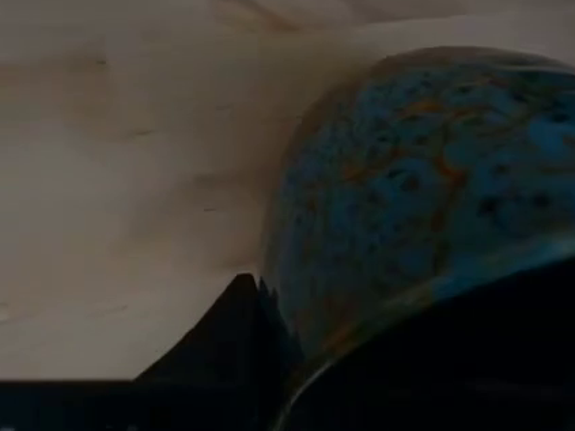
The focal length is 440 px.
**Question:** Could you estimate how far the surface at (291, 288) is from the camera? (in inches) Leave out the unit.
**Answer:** 3.2

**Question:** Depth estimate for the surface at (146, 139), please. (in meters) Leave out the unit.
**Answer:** 0.155

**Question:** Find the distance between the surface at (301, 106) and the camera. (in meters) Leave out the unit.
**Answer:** 0.172

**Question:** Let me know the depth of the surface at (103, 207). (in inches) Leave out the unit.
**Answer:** 6.4

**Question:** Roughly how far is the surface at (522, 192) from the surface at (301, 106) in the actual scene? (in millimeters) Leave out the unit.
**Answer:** 115

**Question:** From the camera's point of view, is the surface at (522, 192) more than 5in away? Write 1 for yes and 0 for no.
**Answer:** 0

